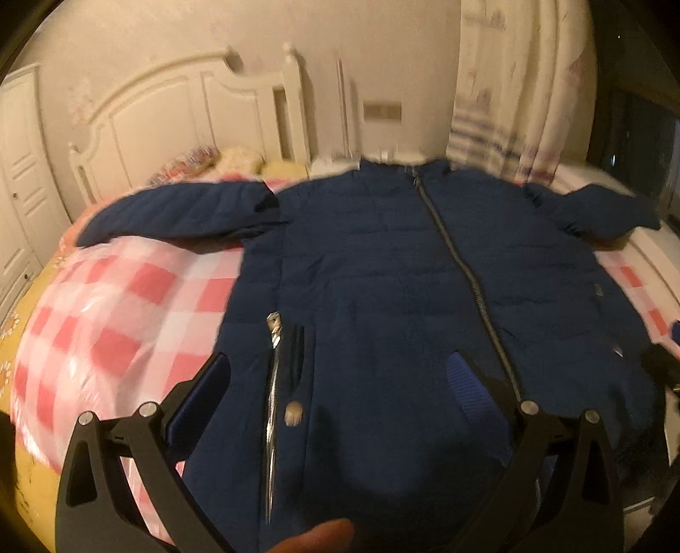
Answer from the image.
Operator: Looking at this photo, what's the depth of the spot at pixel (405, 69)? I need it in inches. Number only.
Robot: 31.6
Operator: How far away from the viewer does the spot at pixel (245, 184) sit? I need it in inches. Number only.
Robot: 14.6
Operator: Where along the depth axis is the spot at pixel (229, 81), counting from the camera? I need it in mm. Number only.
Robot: 776
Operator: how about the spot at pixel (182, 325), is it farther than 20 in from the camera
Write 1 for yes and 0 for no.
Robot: 0
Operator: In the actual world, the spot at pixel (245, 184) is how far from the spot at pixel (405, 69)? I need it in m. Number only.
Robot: 0.946
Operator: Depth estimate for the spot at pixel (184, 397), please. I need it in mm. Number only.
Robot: 71
